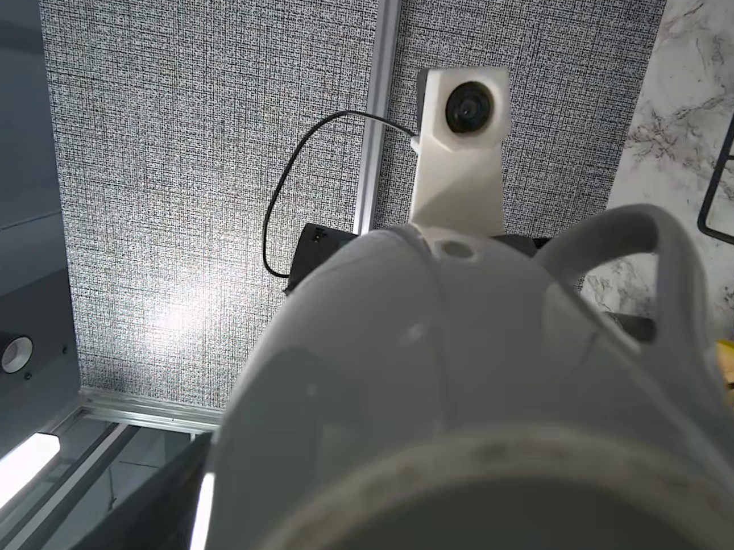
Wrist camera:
Checking: how far is the spot at pixel [257, 192] from my camera right now? (Unit: centimeters) Leave out the unit.
69

Taking depth into account, what's the distance between the spot at pixel [526, 176] and the spot at pixel [512, 159]? (Unit: centimeters) Leave out the unit.
4

Can you see whether the spot at pixel [662, 202] or the spot at pixel [512, 159] is farther from the camera?
spot at pixel [512, 159]

quick check: the spot at pixel [708, 1] or the spot at pixel [526, 176] closer to cam?
spot at pixel [708, 1]

Tell me the distance between the camera and the spot at pixel [432, 64]. (Unit: centimeters) Leave out the unit.
59

How far from the camera would you say the spot at pixel [335, 119] is? (Unit: centimeters) Leave out the unit.
63

